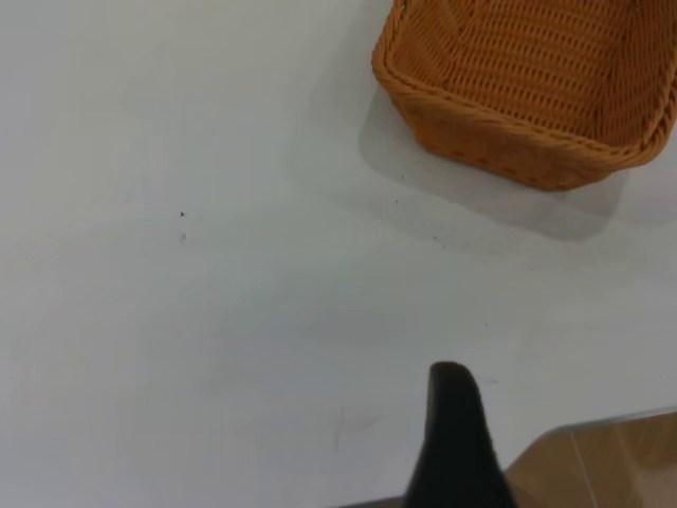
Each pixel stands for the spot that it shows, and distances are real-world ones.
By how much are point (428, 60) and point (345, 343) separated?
0.766ft

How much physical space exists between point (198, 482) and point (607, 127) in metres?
0.384

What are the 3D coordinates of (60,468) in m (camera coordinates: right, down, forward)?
(-0.182, 0.132, 0.418)

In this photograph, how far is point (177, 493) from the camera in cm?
40.9

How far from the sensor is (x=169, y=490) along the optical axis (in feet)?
1.343

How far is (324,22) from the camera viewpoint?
0.589 m

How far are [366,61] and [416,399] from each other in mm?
300

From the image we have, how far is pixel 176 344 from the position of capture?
17.82 inches

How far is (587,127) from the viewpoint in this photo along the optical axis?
506 mm

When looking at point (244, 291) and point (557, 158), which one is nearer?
point (557, 158)

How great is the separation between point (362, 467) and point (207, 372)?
122 millimetres

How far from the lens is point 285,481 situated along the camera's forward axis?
16.12 inches

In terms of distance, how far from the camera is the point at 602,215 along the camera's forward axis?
0.487 m

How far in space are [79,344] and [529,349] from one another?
310 mm

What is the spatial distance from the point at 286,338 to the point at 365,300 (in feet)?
0.205

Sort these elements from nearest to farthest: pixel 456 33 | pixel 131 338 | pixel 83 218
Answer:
pixel 131 338 < pixel 83 218 < pixel 456 33

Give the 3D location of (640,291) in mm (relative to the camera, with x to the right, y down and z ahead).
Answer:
(207, 21, 458)

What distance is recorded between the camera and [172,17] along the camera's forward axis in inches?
23.46

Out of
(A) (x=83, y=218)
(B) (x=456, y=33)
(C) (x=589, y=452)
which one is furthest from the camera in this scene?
(B) (x=456, y=33)

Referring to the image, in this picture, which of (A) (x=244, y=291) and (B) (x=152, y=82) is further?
(B) (x=152, y=82)

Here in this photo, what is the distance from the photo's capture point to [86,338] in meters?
0.457

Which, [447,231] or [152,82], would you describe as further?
[152,82]

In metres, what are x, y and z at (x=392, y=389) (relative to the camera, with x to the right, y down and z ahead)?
(0.031, 0.086, 0.432)
